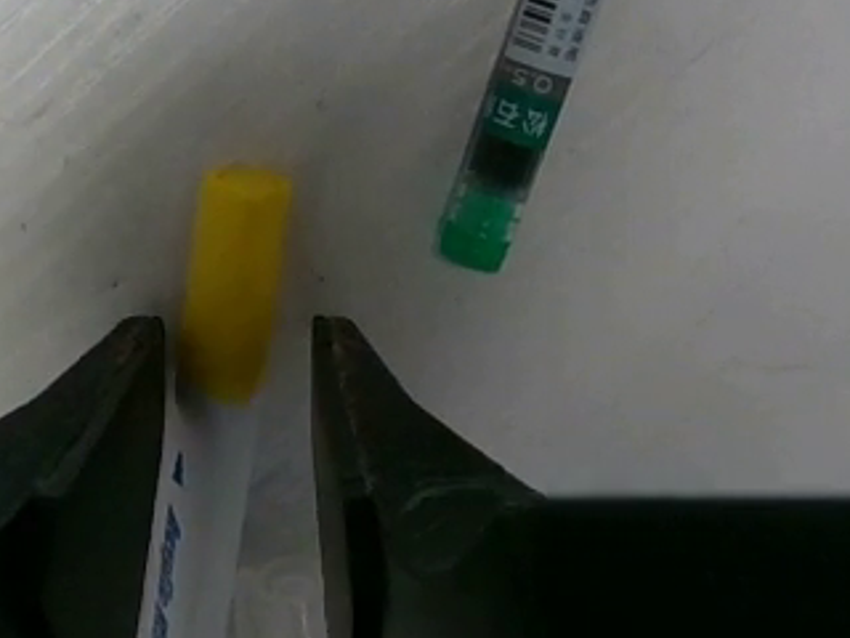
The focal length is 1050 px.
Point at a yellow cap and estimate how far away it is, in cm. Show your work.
Pixel: (229, 277)
Endpoints: (217, 399), (248, 169)
Size in the image = √((248 - 217)² + (399 - 169)²) = 232 px
Actual size ≈ 3.3 cm
Distance = focal length · actual size / size in the image = 1050 · 3.3 / 232 = 14.9 cm
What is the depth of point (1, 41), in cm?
13.5
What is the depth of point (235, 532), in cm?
16.1
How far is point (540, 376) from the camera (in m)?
0.160
